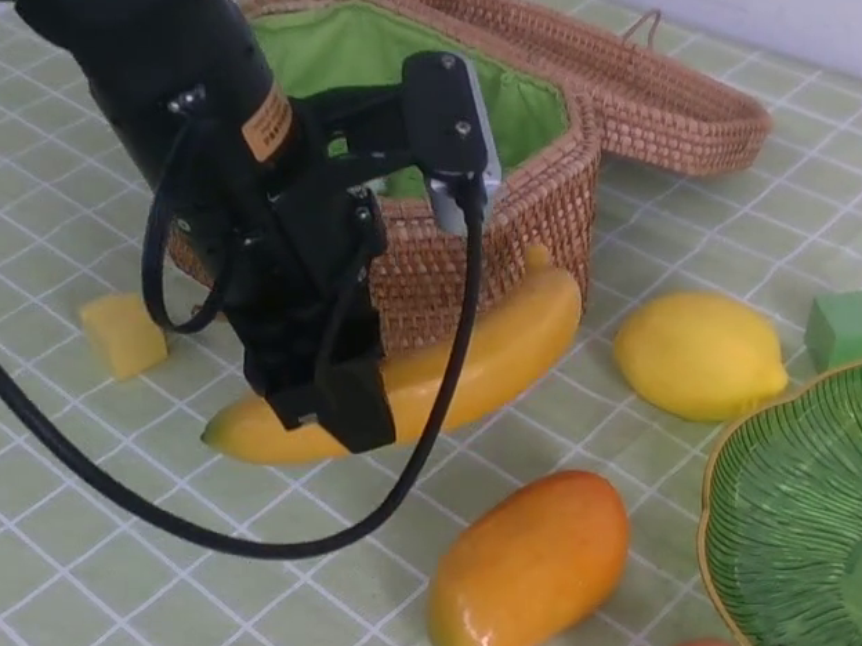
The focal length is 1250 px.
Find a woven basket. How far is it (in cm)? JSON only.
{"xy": [687, 124], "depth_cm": 72.6}
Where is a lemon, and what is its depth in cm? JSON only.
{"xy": [698, 348], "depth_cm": 64.7}
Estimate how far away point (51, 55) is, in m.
1.011
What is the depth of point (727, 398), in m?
0.649
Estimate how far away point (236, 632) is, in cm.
60.6
